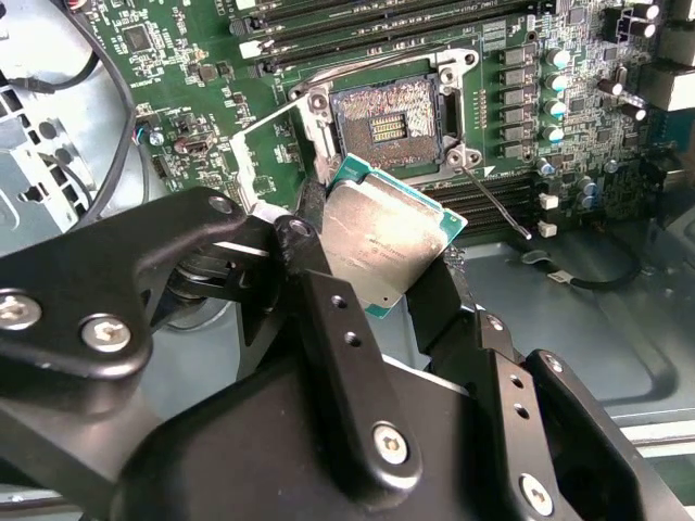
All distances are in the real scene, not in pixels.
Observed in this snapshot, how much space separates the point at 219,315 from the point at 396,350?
0.122m

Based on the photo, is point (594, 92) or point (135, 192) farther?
point (135, 192)

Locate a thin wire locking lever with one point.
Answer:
(494, 200)

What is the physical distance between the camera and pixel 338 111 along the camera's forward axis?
23.7 centimetres

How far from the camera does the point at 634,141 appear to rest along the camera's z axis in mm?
249

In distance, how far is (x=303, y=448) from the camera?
0.064 meters

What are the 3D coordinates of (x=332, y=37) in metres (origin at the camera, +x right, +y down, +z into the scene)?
(-0.007, -0.113, 0.218)

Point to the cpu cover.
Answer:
(273, 118)

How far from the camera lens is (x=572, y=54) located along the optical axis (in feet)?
0.736

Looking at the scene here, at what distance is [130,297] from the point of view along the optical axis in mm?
70

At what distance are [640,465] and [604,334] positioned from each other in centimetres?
14.7

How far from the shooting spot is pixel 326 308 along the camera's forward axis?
0.281 ft

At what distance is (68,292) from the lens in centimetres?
6.6

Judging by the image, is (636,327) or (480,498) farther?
(636,327)

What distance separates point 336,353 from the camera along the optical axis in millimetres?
76

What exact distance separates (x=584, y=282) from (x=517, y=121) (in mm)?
99

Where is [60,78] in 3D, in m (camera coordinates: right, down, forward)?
(-0.162, -0.102, 0.240)

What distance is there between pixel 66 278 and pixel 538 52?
0.240 m

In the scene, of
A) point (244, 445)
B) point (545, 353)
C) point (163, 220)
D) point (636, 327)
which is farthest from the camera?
point (636, 327)
